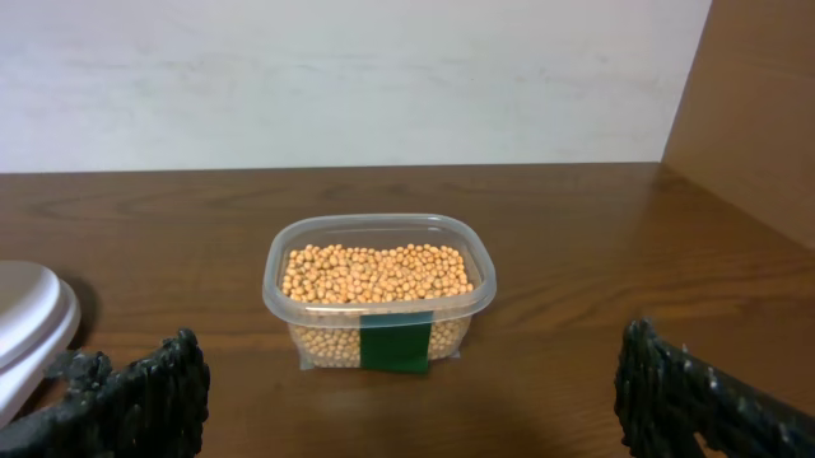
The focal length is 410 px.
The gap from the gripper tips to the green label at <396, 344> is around 0.19 meters.
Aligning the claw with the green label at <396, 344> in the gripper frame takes 0.01 meters left and 0.12 meters down.
